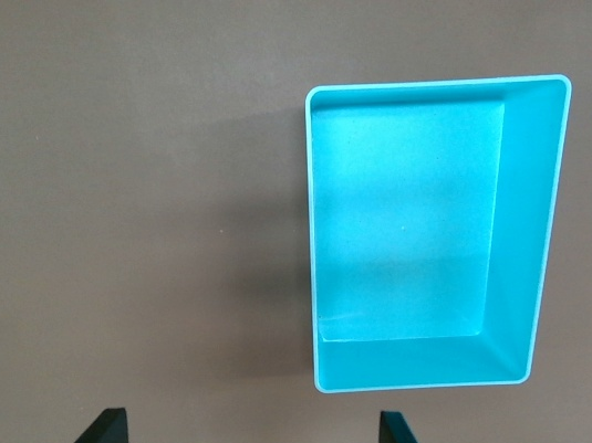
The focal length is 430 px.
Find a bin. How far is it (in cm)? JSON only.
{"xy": [535, 220], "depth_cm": 44.2}
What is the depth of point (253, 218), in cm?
52.1
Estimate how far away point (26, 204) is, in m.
0.514
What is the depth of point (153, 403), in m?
0.599
